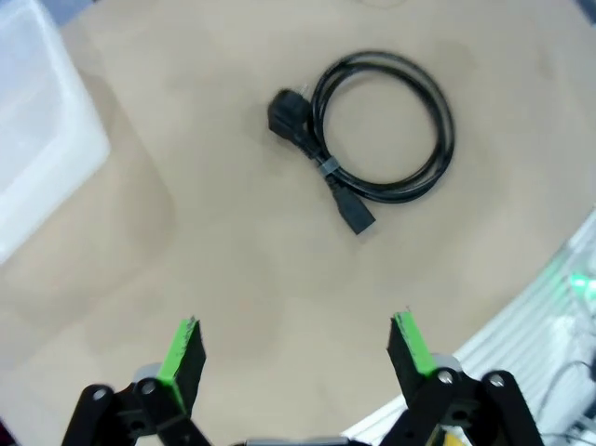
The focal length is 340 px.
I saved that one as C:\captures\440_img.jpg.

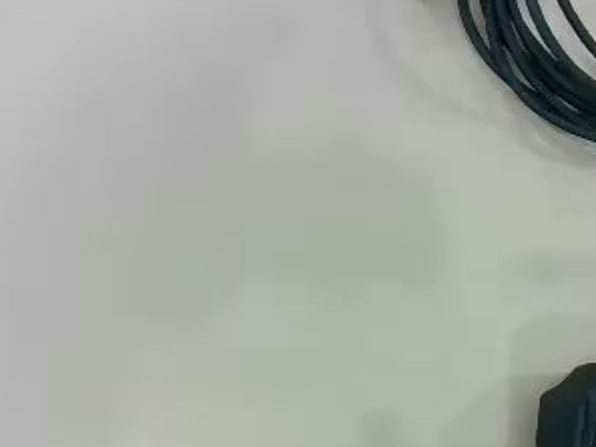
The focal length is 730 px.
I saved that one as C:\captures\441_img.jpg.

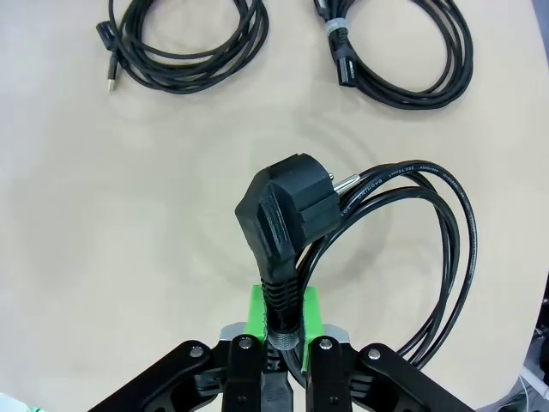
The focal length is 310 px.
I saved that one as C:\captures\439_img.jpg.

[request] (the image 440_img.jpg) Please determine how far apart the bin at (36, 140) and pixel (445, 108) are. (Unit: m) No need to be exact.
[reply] 0.45 m
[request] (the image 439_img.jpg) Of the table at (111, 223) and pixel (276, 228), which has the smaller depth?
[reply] pixel (276, 228)
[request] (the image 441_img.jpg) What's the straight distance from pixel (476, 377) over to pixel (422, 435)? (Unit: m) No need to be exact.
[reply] 0.03 m
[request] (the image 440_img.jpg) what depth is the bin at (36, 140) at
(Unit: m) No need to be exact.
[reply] 0.28 m
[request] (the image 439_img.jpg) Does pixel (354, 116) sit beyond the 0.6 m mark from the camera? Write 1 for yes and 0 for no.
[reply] 0
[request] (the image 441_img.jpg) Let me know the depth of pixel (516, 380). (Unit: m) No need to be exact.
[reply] 0.25 m
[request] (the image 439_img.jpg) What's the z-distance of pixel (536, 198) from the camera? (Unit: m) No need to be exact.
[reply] 0.27 m
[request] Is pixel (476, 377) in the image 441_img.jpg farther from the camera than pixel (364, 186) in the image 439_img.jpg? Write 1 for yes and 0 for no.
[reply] 1
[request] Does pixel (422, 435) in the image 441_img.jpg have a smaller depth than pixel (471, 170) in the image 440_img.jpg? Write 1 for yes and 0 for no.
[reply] 1
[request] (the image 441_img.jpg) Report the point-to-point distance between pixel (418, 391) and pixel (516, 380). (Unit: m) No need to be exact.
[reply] 0.04 m
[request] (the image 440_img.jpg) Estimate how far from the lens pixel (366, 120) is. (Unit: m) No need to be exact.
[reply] 0.33 m
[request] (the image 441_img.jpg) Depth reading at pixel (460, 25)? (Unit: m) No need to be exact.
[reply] 0.29 m
